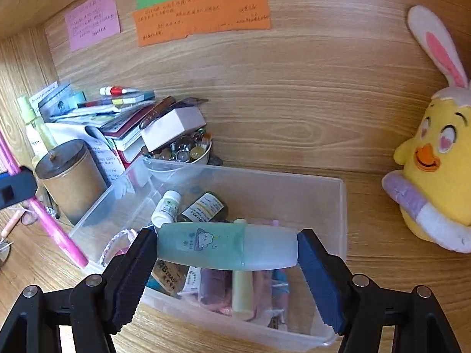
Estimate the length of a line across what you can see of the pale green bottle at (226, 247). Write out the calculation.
True size: about 2.3 cm
Edge pixels: (226, 270), (228, 222)
Apparent size = sqrt((228 - 226)^2 + (270 - 222)^2) = 48 px
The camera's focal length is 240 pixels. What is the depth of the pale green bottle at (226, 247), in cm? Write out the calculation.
Depth = focal length * true size / apparent size = 240 * 2.3 / 48 = 11.5 cm
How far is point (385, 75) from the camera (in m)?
0.234
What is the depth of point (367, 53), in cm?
22.8
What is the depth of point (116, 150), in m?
0.320
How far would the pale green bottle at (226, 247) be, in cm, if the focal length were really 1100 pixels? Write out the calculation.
Depth = focal length * true size / apparent size = 1100 * 2.3 / 48 = 52.7 cm
